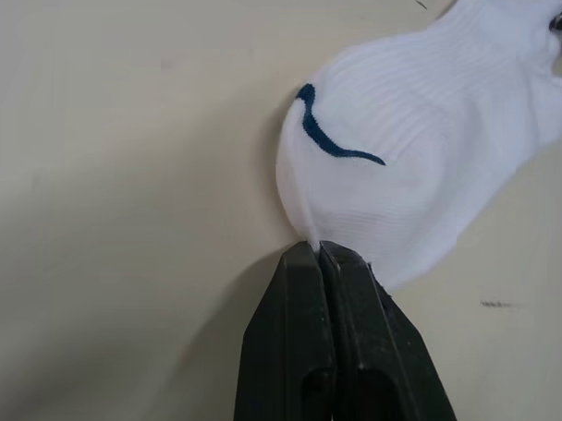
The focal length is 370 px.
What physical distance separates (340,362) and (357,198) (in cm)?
5.5

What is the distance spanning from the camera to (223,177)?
110 millimetres

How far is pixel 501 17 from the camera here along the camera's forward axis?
0.21 metres

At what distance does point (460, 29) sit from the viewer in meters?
0.18

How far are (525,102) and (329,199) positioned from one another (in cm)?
14.8

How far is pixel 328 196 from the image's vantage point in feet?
0.34

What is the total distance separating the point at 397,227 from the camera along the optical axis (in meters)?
0.11

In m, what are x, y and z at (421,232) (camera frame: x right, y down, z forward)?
(0.046, 0.007, 0.118)

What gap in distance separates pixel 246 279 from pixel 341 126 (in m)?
0.06

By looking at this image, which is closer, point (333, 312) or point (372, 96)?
point (333, 312)

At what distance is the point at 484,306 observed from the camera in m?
0.14

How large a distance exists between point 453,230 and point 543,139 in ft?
0.35

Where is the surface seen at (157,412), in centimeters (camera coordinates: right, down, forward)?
(-2.9, 4.8, 8.6)

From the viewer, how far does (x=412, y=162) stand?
122 mm

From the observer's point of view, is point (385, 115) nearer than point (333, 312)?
No

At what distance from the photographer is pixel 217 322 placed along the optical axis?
97mm

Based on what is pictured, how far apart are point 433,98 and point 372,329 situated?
11.3 centimetres

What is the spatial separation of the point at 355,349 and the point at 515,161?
149 millimetres

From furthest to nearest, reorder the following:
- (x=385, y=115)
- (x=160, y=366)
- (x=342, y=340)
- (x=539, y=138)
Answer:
(x=539, y=138) > (x=385, y=115) > (x=160, y=366) > (x=342, y=340)

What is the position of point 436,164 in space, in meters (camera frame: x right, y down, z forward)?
(0.055, -0.016, 0.128)

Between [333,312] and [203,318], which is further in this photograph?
[203,318]

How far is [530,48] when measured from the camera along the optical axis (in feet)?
0.69

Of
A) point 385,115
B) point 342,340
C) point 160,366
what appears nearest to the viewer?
point 342,340
